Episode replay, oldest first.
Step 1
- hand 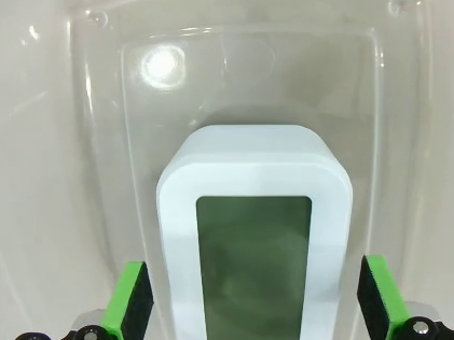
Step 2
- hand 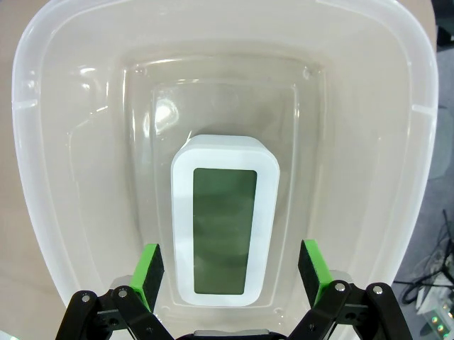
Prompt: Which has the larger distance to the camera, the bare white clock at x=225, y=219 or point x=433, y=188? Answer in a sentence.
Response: Point x=433, y=188 is deeper.

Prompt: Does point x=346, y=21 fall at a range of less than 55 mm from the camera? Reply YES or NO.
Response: NO.

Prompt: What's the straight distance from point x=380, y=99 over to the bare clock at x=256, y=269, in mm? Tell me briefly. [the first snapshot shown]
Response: approx 90 mm

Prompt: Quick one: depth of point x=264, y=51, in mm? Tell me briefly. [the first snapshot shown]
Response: Approximately 158 mm.

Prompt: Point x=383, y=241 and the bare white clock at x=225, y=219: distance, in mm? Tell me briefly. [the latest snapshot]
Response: Looks like 109 mm.

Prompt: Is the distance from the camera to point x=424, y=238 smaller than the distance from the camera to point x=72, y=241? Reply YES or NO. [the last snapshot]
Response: NO.

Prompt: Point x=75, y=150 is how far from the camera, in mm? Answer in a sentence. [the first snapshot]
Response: The camera is 183 mm from point x=75, y=150.

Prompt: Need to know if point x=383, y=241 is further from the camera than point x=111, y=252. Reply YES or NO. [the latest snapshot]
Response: NO.

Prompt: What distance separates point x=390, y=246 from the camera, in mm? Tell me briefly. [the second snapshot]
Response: 135 mm from the camera.

